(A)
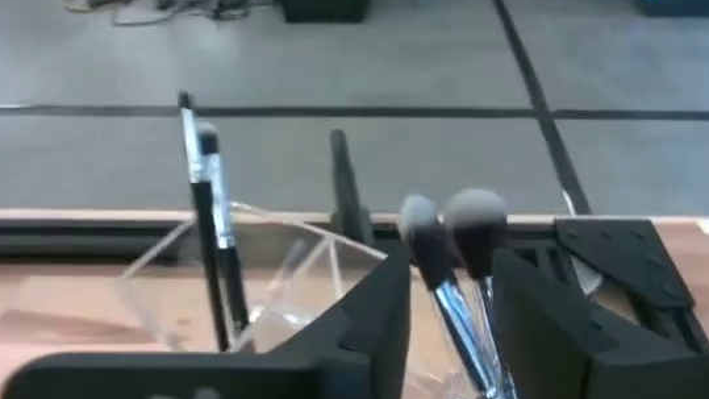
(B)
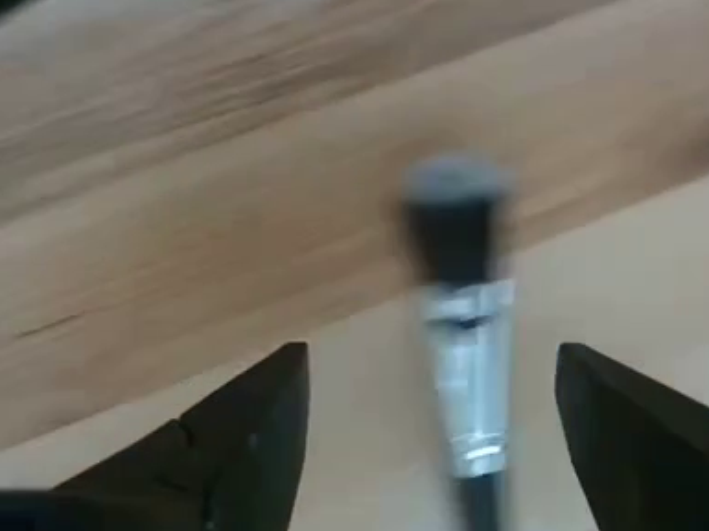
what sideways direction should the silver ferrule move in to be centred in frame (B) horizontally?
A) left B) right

A)

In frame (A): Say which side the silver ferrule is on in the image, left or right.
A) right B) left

B)

